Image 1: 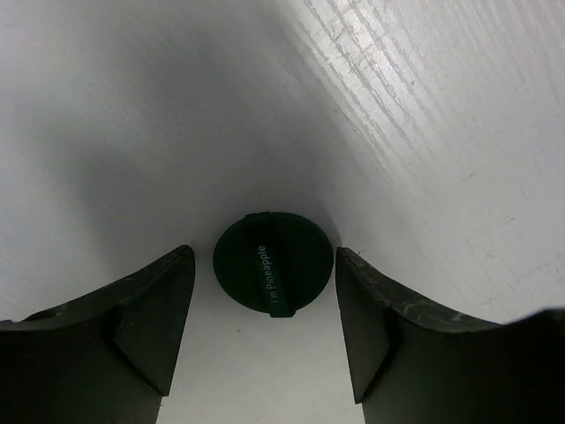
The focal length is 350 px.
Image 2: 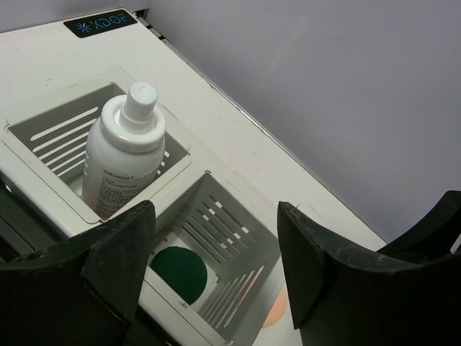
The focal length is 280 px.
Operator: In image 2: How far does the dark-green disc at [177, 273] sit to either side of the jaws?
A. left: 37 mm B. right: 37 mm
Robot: A.
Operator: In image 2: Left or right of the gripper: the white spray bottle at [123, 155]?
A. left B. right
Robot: A.
